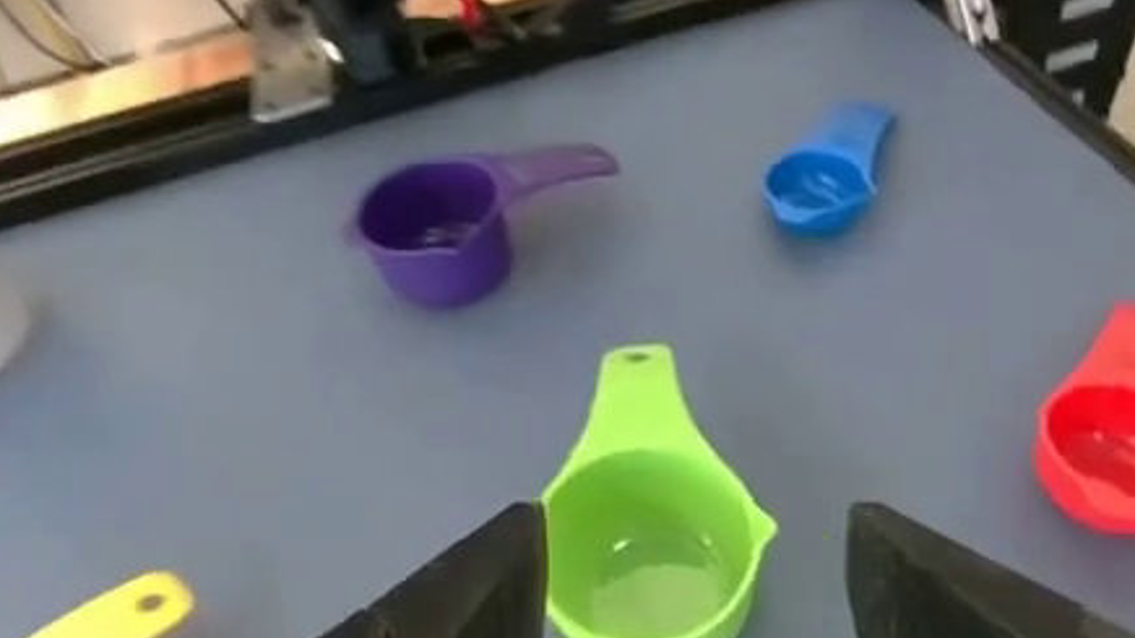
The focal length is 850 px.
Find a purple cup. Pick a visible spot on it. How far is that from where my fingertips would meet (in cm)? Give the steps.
Where the fingertips would meet: at (700, 539), depth: about 11.0 cm
Purple cup: at (433, 225), depth: about 46.7 cm
Forward = object depth - fingertip depth = 46.7 - 11.0 = 35.7 cm
Right of the fingertips: about -11.4 cm
Down from the fingertips: about -11.1 cm
Total distance = sqrt(forward^2 + right^2 + down^2) = sqrt(35.7^2 + (-11.4)^2 + (-11.1)^2) = 39.1 cm
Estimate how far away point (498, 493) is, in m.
0.371
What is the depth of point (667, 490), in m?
0.326
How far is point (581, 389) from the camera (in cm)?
40.2
